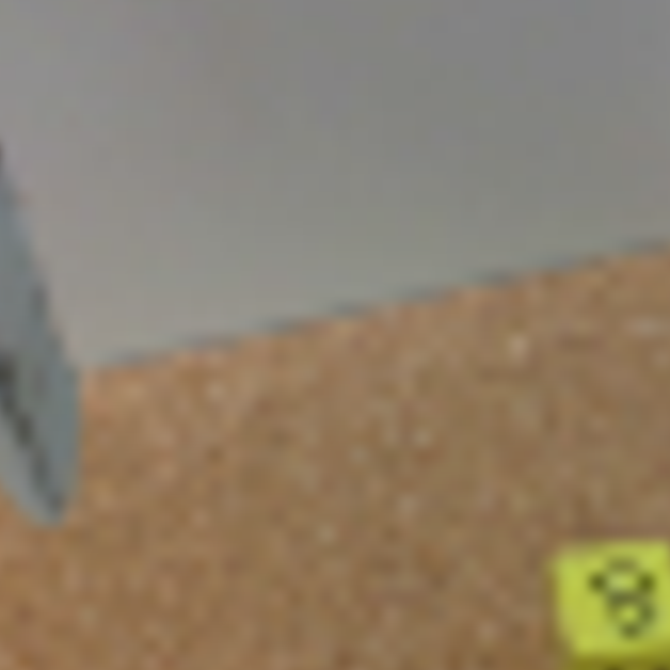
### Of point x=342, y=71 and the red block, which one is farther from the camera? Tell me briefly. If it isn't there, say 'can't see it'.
can't see it

### At which pixel can you see a yellow block, and how far away, in mm? If it isn't there, say 'can't see it'.
x=630, y=614, 437 millimetres

